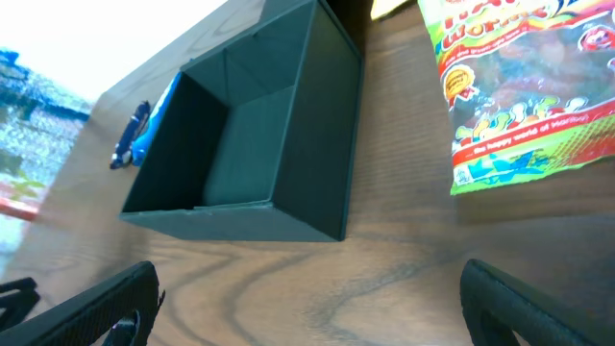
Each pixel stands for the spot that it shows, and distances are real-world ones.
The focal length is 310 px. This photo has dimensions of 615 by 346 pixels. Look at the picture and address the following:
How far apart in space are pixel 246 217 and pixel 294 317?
0.278 ft

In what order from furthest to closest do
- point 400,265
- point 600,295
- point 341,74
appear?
point 341,74 → point 400,265 → point 600,295

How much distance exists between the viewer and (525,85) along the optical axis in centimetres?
18.1

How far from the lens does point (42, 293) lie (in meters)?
0.534

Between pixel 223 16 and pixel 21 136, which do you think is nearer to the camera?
pixel 223 16

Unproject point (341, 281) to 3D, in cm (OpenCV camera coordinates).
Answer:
(2.6, 7.6, 21.7)

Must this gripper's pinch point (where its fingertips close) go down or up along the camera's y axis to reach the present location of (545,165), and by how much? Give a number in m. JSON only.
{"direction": "up", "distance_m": 0.038}

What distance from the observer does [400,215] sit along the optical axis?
21.3cm

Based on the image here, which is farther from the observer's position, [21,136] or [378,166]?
[21,136]

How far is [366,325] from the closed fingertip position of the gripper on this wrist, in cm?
12.3

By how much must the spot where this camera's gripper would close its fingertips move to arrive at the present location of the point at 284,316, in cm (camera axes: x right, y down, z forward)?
(-1.4, 7.3, 13.6)

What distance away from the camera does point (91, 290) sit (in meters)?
0.076

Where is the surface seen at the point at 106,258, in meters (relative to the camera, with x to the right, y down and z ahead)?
(-0.287, 0.125, 0.447)

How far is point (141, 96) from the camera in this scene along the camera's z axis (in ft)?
2.289

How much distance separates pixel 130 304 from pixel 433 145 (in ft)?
0.663

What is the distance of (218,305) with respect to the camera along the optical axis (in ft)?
0.904

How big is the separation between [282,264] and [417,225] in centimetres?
11.2

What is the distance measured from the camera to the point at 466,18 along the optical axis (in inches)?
9.10

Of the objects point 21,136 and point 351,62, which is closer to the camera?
point 351,62

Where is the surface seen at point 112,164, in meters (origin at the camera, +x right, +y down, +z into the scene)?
(-0.335, -0.011, 0.541)

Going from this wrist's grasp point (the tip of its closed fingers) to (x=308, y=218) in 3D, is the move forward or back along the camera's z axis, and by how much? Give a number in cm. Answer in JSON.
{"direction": "forward", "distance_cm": 10.5}

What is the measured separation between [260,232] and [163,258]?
7.17 inches

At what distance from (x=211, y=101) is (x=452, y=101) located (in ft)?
0.935

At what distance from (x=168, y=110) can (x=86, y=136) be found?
0.672 meters

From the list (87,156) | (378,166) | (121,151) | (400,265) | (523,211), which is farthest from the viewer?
(87,156)

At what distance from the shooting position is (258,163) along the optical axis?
32.9 cm

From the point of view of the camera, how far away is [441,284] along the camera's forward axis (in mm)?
179
